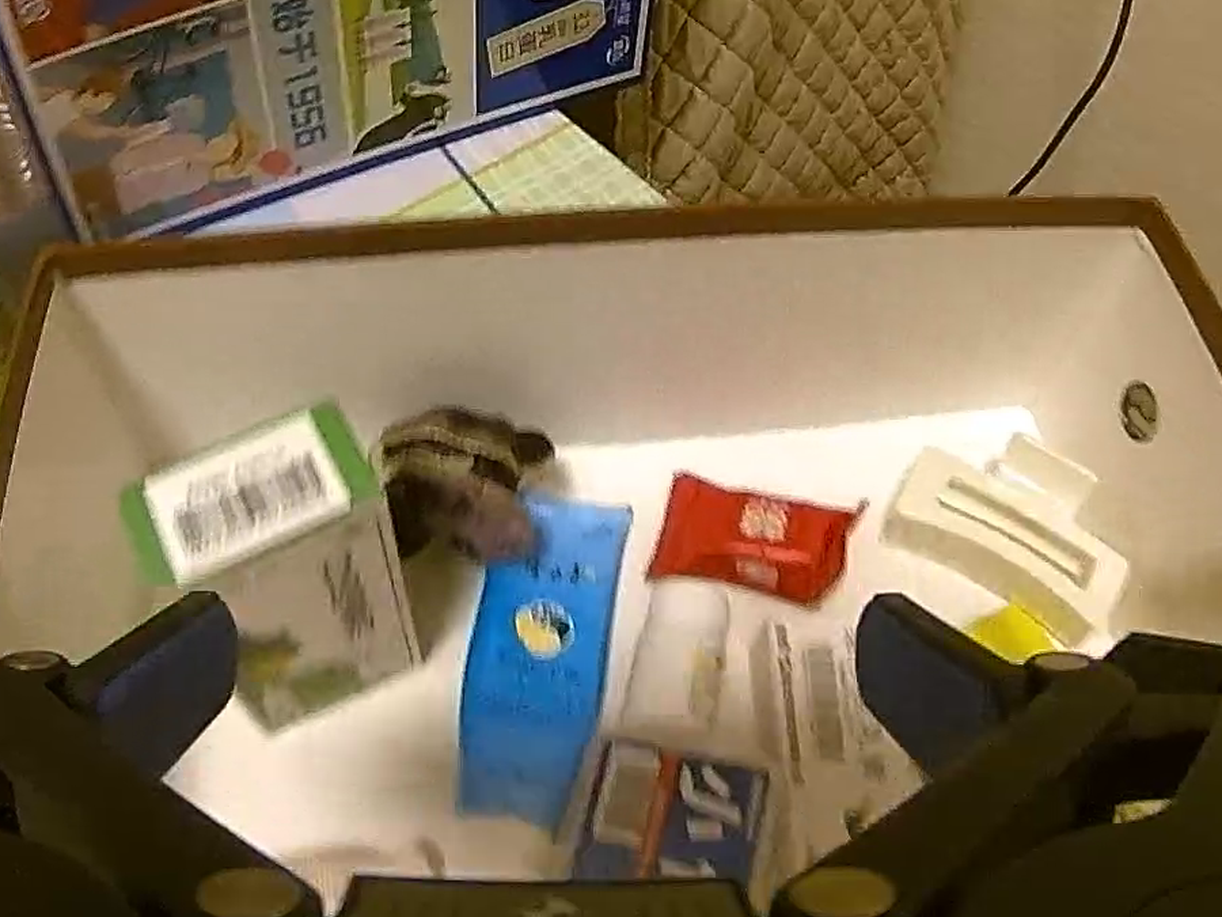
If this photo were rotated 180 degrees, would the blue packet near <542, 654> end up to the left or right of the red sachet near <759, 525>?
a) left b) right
b)
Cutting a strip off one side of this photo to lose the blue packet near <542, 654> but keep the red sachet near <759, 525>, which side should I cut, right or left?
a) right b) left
b)
